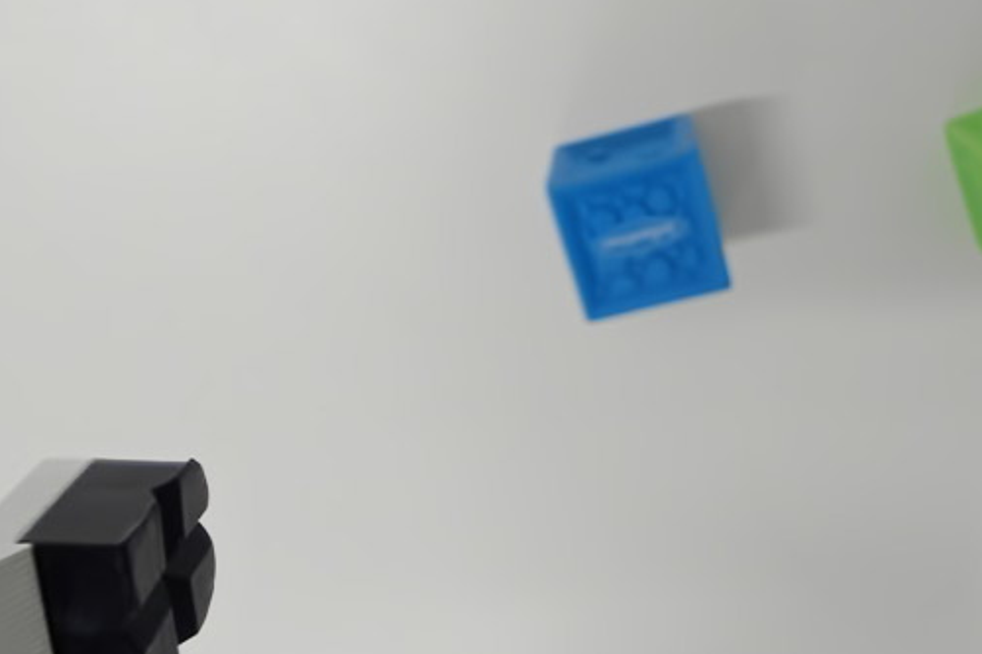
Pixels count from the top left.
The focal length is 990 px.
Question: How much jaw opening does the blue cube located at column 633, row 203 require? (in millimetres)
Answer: About 53mm.

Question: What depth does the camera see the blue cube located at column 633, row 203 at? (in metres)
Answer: 0.339m or so.

